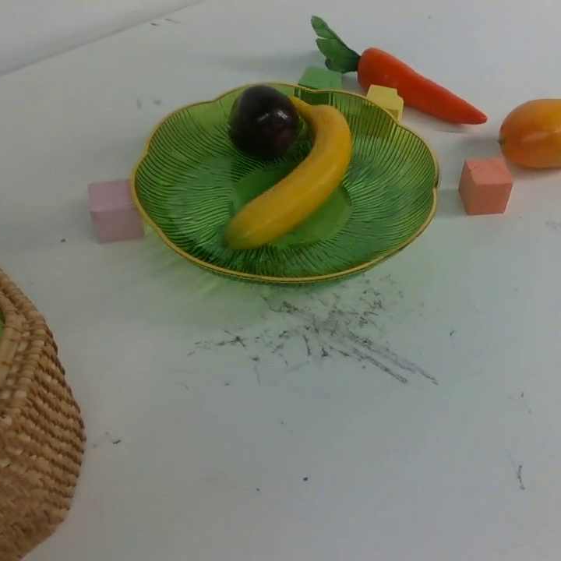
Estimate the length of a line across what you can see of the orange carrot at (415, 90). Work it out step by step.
True size: about 19.0 cm
Endpoints: (316, 40), (479, 123)
Size in the image = sqrt((479 - 316)^2 + (123 - 40)^2) = 183 px
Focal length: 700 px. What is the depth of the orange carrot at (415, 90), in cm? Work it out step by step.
Distance from the camera = focal length * true size / size in the image = 700 * 19.0 / 183 = 72.7 cm
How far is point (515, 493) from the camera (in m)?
0.457
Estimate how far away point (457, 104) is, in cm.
69.5
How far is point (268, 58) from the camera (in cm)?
77.0
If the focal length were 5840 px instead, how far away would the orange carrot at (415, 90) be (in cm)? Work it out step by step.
Distance from the camera = focal length * true size / size in the image = 5840 * 19.0 / 183 = 606.3 cm
